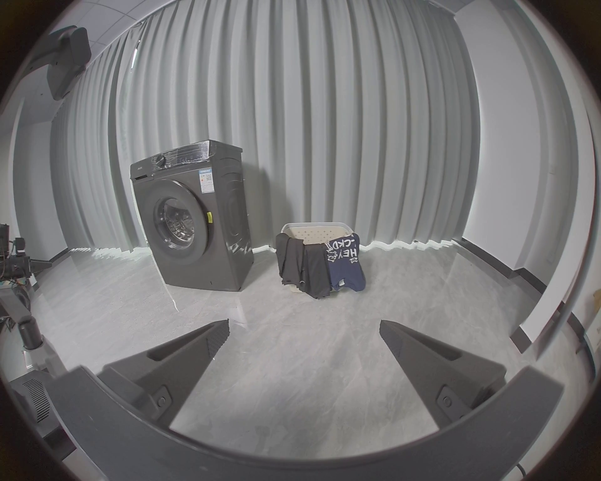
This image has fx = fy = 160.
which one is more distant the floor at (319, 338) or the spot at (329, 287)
The spot at (329, 287).
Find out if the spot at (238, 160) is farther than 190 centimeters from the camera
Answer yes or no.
No.
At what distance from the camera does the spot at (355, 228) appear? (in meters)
1.397 meters.
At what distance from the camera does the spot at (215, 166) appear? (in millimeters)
653 millimeters.
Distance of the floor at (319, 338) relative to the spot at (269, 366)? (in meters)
0.245 meters.
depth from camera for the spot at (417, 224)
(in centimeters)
133.9 centimeters.
